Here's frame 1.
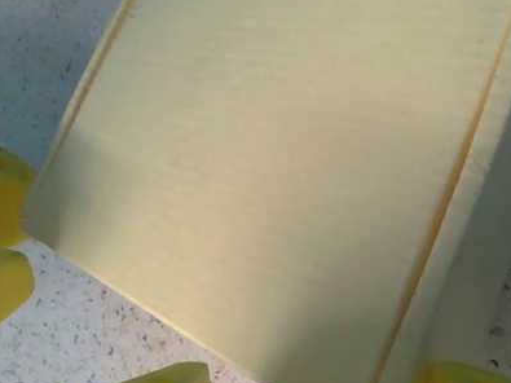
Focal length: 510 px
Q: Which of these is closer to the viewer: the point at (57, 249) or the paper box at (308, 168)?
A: paper box at (308, 168)
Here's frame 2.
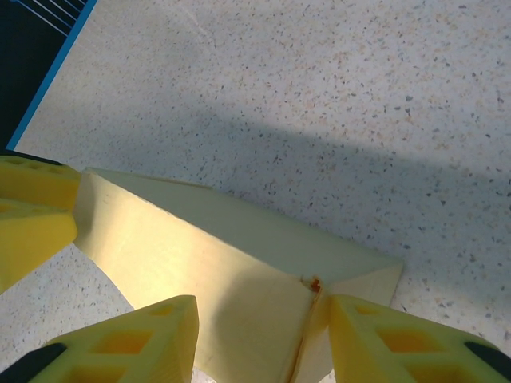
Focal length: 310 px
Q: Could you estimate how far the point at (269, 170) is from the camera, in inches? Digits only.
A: 9.5
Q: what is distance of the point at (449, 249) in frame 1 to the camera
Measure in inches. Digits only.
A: 3.6
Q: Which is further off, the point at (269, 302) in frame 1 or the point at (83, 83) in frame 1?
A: point at (83, 83) in frame 1
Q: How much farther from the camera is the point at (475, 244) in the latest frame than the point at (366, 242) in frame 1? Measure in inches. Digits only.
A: 2.2
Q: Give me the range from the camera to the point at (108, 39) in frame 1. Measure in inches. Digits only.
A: 7.4
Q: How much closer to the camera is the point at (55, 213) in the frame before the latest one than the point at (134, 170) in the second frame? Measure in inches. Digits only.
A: 6.2
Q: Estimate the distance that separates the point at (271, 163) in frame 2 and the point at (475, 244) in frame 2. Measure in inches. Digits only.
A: 5.5
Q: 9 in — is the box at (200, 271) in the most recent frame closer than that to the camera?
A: yes
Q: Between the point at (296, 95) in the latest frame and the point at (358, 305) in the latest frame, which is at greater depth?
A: point at (296, 95) in the latest frame
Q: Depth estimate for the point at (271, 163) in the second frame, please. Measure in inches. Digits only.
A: 9.5
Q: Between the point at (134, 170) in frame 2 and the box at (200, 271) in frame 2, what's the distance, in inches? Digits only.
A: 10.1
